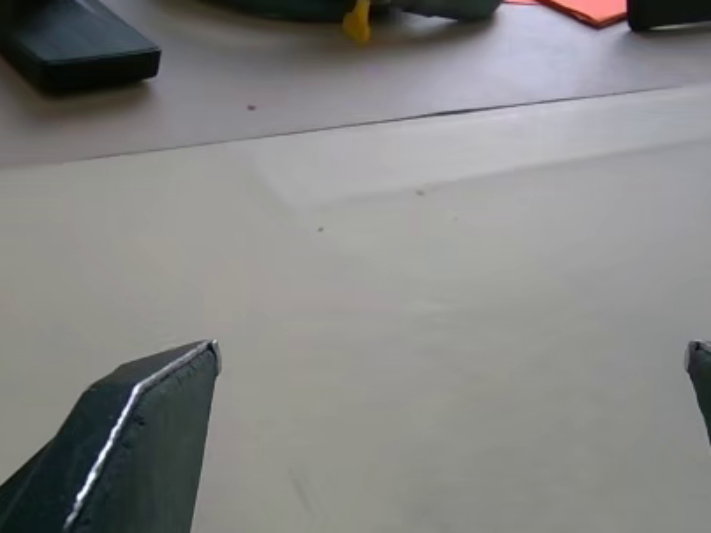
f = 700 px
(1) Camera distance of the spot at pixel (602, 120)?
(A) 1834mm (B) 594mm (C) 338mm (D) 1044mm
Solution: (C)
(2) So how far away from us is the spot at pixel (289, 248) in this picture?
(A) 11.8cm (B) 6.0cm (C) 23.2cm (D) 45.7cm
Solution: (C)
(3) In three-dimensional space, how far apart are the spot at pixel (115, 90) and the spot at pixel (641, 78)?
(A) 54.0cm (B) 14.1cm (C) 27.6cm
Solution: (C)
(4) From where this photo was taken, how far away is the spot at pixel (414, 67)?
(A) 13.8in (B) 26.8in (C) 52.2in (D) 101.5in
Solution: (A)
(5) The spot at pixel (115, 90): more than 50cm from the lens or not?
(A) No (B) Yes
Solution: (A)
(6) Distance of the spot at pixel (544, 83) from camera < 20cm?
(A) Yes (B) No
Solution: (B)
